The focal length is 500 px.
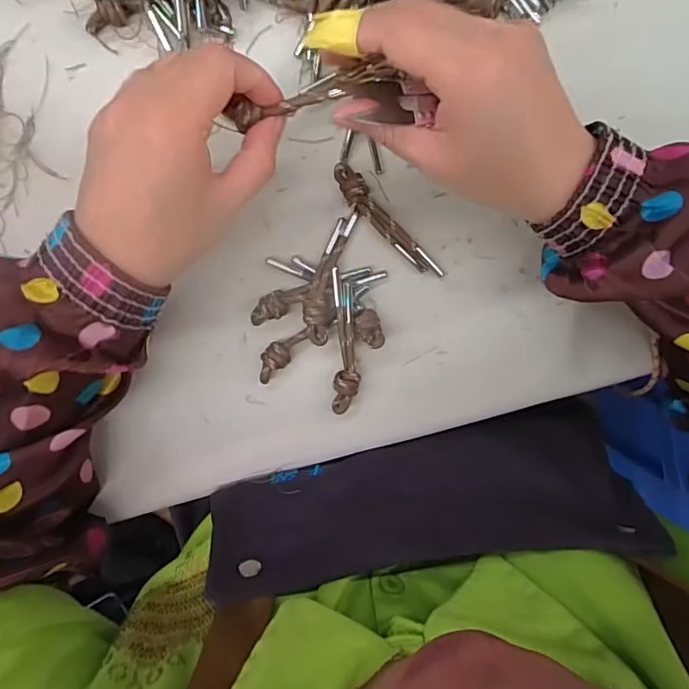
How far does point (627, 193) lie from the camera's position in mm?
224

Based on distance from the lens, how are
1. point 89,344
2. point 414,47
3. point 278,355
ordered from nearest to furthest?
point 414,47
point 89,344
point 278,355

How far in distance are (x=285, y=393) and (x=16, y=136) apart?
23.4 centimetres

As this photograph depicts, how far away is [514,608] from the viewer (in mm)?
235

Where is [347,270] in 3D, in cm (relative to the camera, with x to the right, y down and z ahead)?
(0.2, -4.6, 31.2)

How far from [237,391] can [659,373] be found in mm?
267

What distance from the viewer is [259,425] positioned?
1.077ft

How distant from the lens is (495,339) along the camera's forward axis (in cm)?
31.3

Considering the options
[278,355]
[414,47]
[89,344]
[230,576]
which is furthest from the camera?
[278,355]

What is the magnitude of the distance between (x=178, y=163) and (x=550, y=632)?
0.868 feet

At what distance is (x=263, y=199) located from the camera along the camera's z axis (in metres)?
0.316

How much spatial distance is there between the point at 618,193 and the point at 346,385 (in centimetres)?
17.4

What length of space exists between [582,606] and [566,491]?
2.70 inches

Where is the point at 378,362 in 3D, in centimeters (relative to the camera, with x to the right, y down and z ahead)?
(2.2, 1.2, 32.0)

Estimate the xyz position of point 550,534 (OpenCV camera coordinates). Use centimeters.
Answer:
(11.1, 10.2, 26.7)

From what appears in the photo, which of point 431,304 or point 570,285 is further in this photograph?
point 431,304

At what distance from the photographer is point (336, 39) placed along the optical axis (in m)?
0.209

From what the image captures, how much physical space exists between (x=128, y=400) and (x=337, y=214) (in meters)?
0.184

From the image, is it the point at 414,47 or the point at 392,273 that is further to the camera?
the point at 392,273

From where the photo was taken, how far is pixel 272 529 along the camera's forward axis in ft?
0.942

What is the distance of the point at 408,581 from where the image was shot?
0.269 metres

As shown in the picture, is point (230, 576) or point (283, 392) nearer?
point (230, 576)

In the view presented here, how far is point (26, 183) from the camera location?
32.0 centimetres
